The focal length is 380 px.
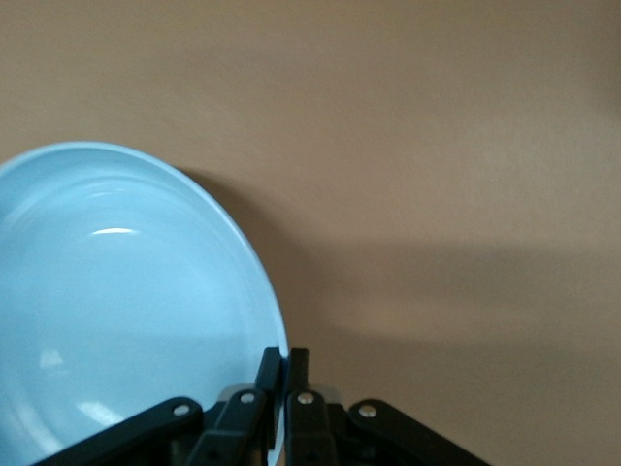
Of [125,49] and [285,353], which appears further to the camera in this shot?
[125,49]

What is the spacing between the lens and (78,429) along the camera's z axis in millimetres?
203

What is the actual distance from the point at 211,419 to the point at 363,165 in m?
0.139

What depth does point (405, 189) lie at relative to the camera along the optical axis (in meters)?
0.201

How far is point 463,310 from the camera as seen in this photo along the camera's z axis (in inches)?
8.17

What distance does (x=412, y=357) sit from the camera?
8.25 inches

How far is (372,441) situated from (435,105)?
0.165 m

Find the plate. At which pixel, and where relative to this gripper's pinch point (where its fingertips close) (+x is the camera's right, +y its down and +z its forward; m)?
(115, 310), offset (-0.093, -0.020, 0.034)

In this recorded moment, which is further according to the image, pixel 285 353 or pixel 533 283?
pixel 533 283

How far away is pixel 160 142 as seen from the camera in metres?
0.198

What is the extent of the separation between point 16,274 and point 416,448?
0.207 meters

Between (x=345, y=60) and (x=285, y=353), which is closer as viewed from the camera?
(x=285, y=353)

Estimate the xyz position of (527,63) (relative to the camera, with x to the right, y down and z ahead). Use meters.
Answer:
(0.113, -0.090, 0.196)

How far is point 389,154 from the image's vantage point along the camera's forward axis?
0.200 metres

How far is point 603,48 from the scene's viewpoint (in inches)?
7.73

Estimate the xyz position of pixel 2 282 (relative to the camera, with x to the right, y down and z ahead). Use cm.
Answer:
(-15.9, 2.4, 19.1)

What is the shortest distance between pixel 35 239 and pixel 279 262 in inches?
4.89

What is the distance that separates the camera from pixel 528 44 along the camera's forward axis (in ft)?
0.642
